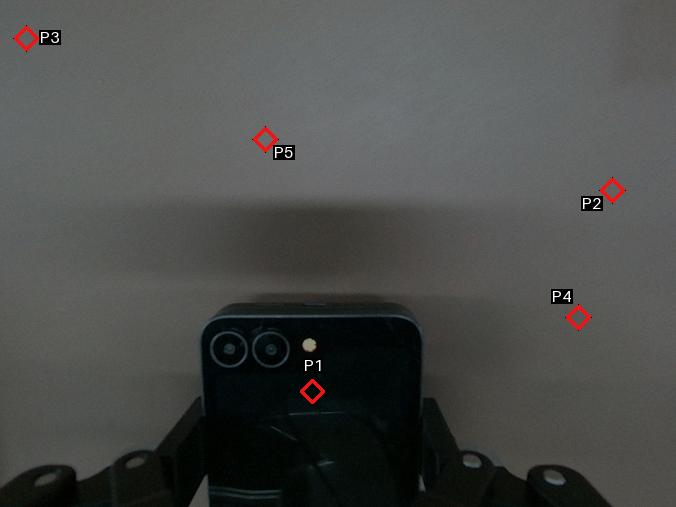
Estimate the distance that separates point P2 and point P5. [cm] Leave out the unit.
13.6
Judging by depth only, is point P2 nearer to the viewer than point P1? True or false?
false
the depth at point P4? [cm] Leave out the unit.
16.9
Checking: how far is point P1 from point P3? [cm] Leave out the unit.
16.6
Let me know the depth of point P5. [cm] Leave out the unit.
15.8
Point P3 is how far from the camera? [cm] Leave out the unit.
15.2
